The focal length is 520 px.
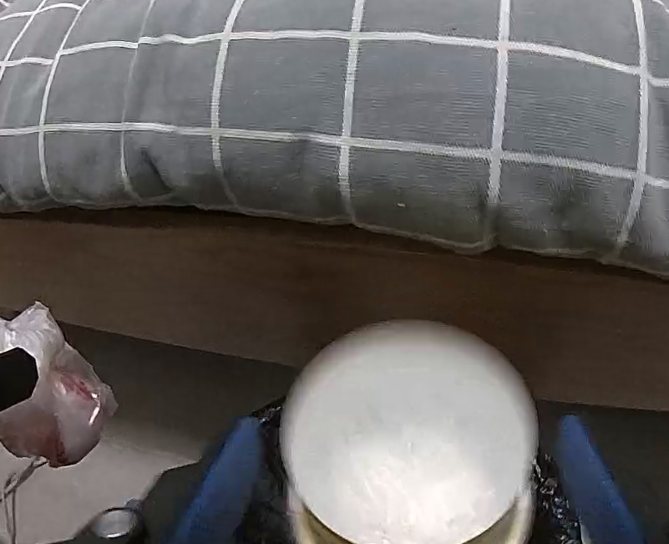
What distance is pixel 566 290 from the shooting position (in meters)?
0.216

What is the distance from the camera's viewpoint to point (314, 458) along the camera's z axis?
0.102 metres

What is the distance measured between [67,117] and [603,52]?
211 mm

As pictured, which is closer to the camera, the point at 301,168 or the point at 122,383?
the point at 301,168

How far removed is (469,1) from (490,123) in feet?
0.153

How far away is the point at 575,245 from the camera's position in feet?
0.535

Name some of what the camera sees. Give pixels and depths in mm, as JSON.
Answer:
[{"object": "blurred paper cup", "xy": [410, 465], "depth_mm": 99}, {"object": "bed", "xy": [402, 81], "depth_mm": 156}]

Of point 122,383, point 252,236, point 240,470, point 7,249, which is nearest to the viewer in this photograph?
point 240,470

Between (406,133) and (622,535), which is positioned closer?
(622,535)

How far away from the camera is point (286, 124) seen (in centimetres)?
17.0

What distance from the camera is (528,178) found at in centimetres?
15.1

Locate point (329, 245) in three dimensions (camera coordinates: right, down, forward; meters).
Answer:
(-0.002, -0.012, 0.234)

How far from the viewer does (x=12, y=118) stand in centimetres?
20.6

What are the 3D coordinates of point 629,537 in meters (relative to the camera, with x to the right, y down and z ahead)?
(0.045, 0.043, 0.064)

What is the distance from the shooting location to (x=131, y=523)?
0.073 meters

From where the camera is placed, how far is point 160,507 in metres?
0.079

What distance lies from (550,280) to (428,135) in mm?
99

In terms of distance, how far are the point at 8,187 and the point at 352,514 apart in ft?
0.756
